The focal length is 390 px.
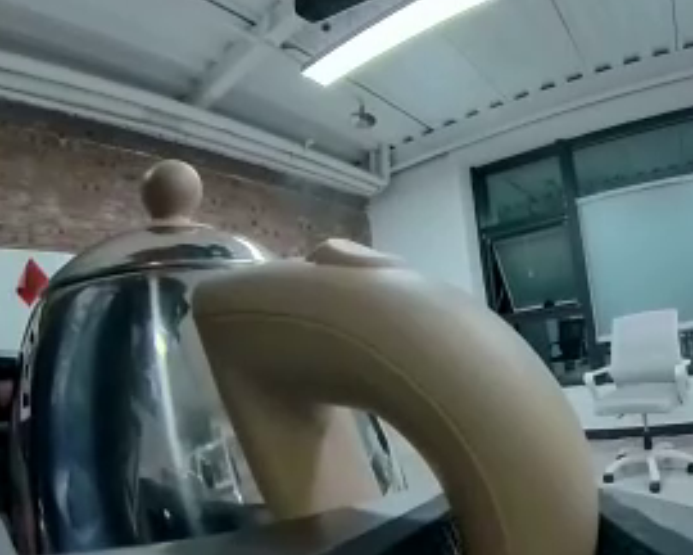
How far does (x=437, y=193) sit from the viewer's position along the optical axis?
367.5cm

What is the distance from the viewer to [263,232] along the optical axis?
3.353 metres

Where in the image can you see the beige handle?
(483,427)

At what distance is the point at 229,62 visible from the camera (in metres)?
2.505

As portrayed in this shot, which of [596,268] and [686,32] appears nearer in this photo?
[686,32]

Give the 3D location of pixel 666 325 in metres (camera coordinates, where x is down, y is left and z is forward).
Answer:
(0.265, -1.745, 1.657)

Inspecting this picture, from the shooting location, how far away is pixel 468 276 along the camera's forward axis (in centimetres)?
335.9

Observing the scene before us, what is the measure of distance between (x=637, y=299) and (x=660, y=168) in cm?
113.9

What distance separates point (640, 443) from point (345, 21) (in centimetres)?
338.9

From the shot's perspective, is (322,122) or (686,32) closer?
(686,32)

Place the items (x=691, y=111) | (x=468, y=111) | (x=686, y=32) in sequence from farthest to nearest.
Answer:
(x=468, y=111) > (x=691, y=111) > (x=686, y=32)

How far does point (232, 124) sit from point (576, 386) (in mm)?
3273

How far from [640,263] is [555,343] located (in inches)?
39.59

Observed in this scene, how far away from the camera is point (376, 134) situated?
12.286 feet

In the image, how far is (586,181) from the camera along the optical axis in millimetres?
2854

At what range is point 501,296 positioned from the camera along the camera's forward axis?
3.381 m

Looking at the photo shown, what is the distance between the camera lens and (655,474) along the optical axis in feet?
4.390

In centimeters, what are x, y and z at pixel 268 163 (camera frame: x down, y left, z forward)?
(-91.8, 66.4, 336.8)
